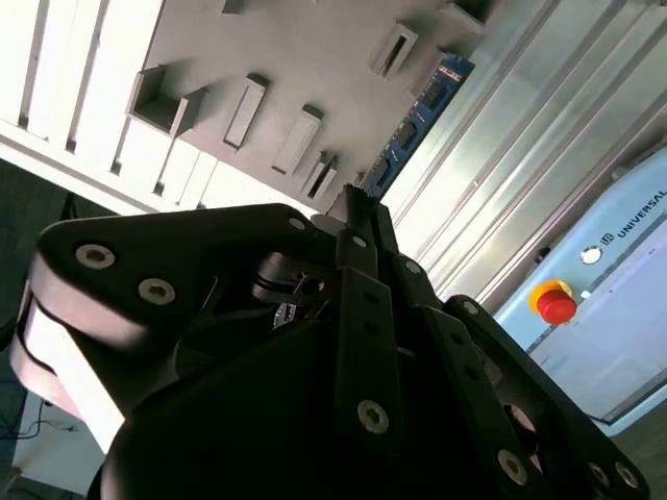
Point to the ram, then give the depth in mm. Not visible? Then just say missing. (417, 116), 156 mm
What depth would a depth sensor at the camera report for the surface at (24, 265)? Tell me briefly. The surface at (24, 265) sits about 1405 mm away.
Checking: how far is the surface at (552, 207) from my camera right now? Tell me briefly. It's 360 mm away.
